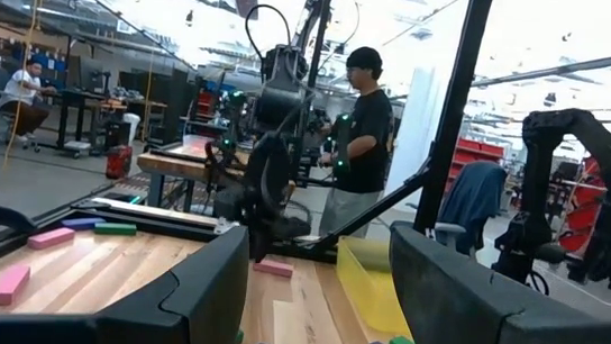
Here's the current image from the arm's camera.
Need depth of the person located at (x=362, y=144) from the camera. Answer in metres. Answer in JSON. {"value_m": 1.83}
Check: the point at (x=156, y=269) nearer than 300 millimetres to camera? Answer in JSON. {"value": false}
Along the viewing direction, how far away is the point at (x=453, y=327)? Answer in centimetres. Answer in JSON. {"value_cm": 7}
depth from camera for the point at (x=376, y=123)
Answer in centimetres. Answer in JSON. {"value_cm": 187}
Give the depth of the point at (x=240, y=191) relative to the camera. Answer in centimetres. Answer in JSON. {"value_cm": 53}
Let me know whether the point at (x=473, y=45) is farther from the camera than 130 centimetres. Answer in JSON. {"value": false}
